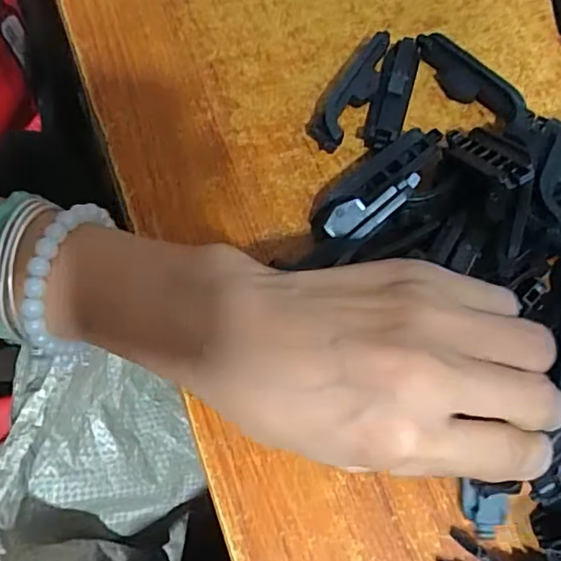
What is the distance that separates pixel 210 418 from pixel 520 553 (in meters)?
0.130

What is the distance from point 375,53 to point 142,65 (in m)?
0.124

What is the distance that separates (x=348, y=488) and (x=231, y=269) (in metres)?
0.102

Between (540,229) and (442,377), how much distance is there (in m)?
0.104

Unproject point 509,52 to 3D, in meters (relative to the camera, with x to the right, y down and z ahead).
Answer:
(0.126, -0.126, 0.320)

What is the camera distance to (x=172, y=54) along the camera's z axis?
31.5 centimetres

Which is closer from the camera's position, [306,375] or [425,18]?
[306,375]

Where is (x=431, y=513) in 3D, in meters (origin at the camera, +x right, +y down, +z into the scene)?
(0.059, 0.091, 0.226)

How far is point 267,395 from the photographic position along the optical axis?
17.3cm

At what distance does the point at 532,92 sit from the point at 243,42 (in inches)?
6.24

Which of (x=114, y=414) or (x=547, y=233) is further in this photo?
(x=114, y=414)

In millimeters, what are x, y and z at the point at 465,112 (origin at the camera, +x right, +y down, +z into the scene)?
(96, -88, 302)

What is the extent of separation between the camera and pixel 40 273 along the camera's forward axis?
8.17 inches

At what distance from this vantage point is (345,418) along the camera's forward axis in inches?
6.34

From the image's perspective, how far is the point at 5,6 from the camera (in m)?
0.578

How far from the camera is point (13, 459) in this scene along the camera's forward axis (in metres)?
0.255

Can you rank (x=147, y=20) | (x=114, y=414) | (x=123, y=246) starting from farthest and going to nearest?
(x=114, y=414)
(x=147, y=20)
(x=123, y=246)

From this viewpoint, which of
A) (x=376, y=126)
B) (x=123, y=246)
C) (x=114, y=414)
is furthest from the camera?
(x=114, y=414)

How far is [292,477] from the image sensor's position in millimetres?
229

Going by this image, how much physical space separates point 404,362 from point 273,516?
4.02 inches

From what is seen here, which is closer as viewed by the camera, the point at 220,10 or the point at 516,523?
the point at 516,523

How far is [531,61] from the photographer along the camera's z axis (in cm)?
31.8

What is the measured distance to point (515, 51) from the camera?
32.1 centimetres
